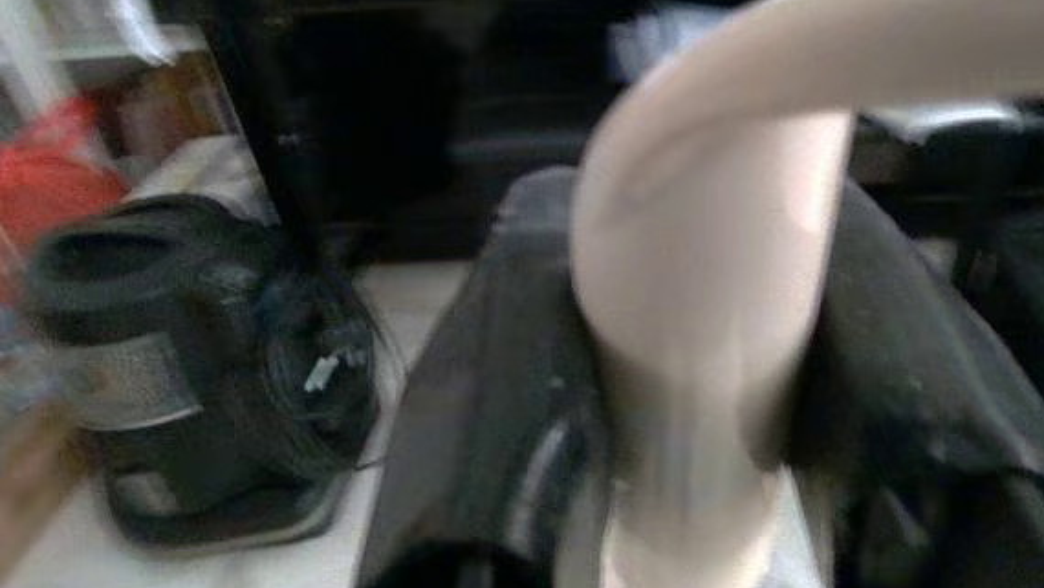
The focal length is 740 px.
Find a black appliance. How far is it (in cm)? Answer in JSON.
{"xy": [213, 356], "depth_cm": 79.1}
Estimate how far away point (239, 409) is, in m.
0.801
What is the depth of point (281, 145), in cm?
101.3
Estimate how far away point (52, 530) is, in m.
0.919
